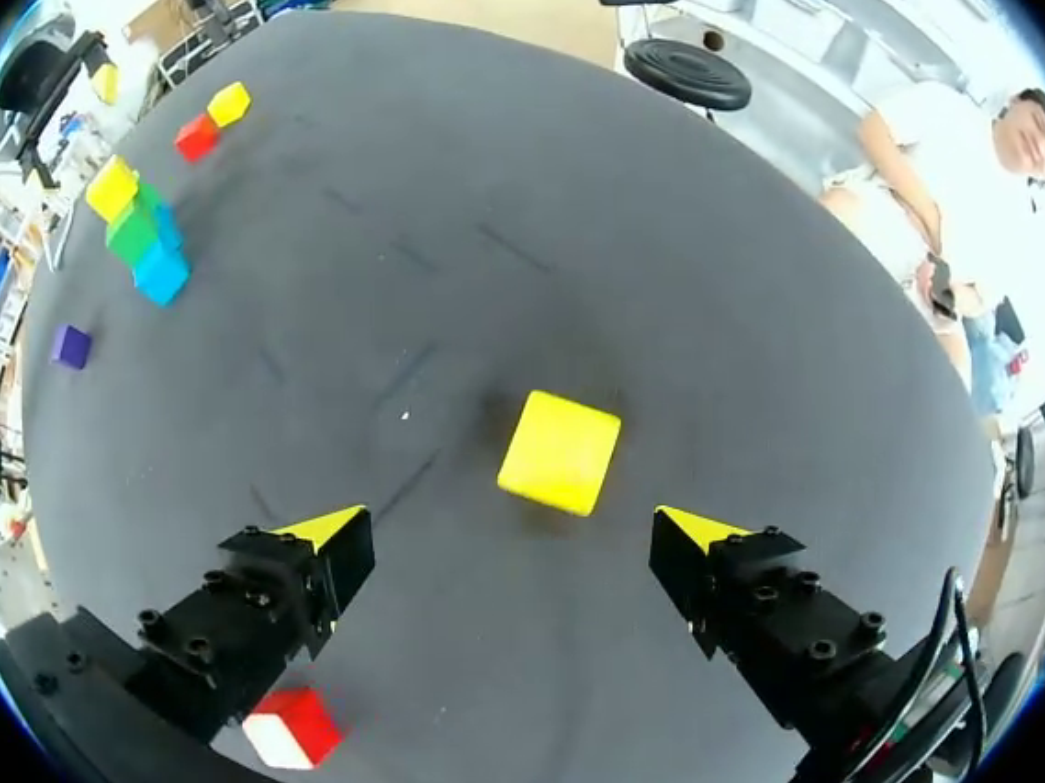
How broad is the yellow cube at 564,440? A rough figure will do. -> 29 mm
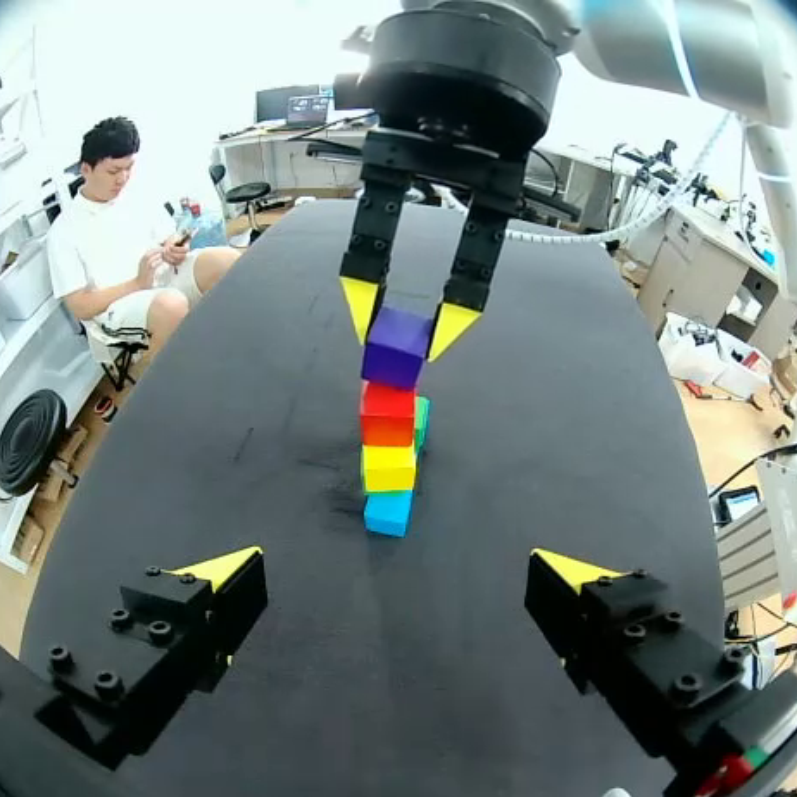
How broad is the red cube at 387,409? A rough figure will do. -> 29 mm
